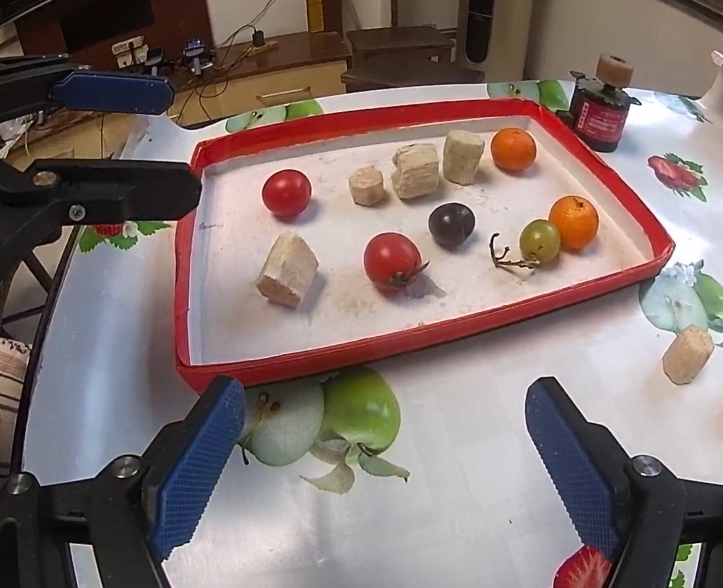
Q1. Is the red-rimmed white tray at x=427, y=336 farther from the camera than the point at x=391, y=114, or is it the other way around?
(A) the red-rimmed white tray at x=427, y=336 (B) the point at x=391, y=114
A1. B

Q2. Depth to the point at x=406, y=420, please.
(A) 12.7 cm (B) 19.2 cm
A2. B

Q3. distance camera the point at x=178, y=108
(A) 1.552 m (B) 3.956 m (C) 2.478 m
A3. A

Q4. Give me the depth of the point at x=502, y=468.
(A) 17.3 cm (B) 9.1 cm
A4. A

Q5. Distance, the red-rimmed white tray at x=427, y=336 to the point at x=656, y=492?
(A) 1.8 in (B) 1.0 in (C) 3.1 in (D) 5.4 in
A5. D

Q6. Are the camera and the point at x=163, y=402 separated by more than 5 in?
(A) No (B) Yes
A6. B

